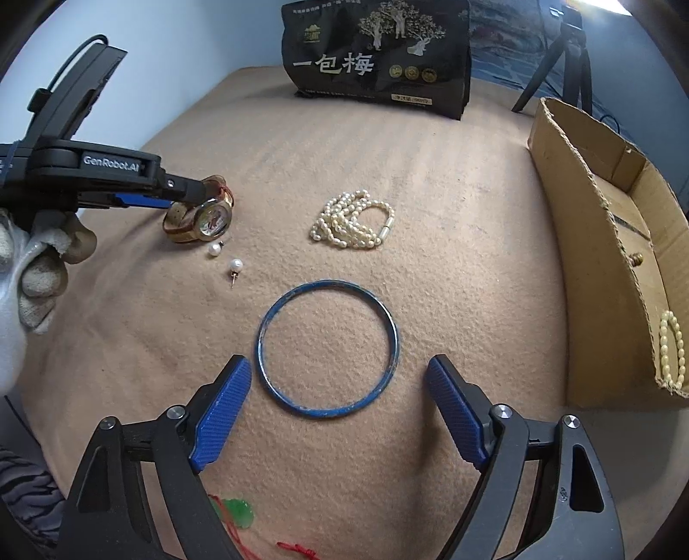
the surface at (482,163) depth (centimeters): 18.3
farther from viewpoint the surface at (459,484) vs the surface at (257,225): surface at (257,225)
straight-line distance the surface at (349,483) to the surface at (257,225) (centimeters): 16.4
